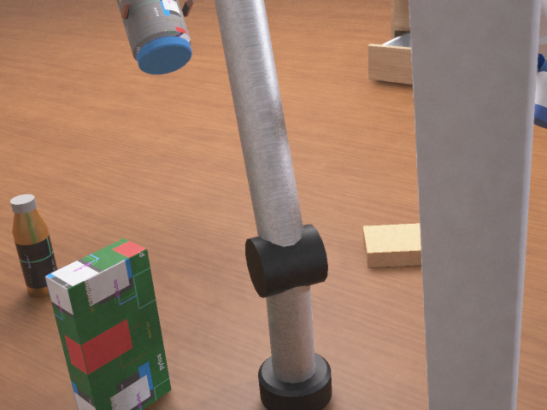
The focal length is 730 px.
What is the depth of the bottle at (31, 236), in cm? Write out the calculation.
Actual size ≈ 14.1 cm
Edge pixels: (21, 195), (46, 297)
Size in pixels = √((46 − 21)² + (297 − 195)²) = 105 px
Distance from the camera = focal length × actual size / size in pixels = 730 × 14.1 / 105 = 98.0 cm
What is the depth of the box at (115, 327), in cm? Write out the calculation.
Actual size ≈ 9.6 cm
Edge pixels: (61, 341), (158, 317)
Size in pixels = √((158 − 61)² + (341 − 317)²) = 100 px
Distance from the camera = focal length × actual size / size in pixels = 730 × 9.6 / 100 = 70.1 cm
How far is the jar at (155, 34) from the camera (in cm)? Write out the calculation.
Actual size ≈ 8.1 cm
Edge pixels: (129, 43), (185, 26)
Size in pixels = √((185 − 129)² + (43 − 26)²) = 59 px
Distance from the camera = focal length × actual size / size in pixels = 730 × 8.1 / 59 = 100.2 cm
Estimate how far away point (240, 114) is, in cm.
64.7
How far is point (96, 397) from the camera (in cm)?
70.2
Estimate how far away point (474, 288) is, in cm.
34.8
